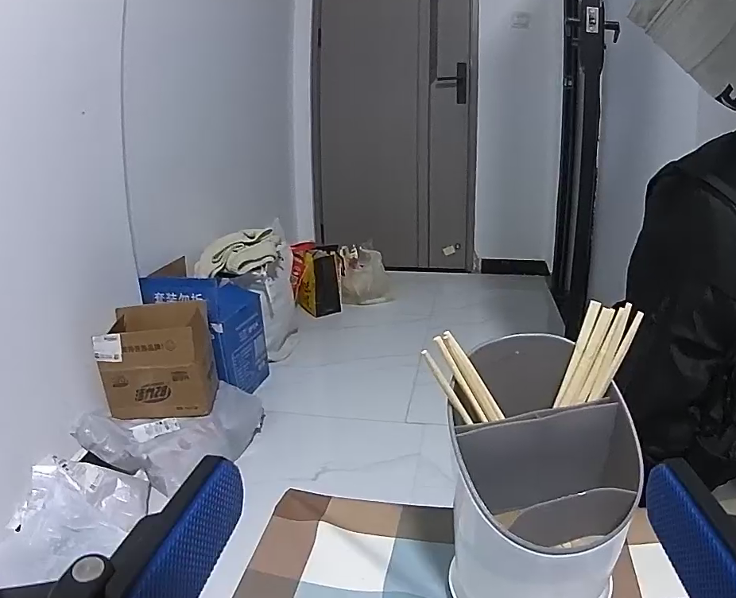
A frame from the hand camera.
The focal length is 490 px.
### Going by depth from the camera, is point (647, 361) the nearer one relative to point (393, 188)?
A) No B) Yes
B)

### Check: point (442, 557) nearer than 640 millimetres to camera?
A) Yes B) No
A)

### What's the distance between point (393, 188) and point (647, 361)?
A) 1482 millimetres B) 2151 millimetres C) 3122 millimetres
B)

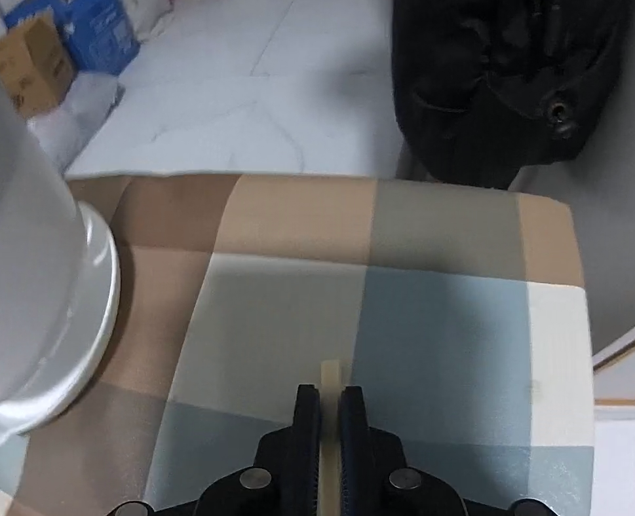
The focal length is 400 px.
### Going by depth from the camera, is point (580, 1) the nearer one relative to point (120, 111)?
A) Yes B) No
A)

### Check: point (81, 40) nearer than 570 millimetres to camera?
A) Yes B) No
B)

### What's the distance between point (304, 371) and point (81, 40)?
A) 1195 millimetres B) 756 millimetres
A)

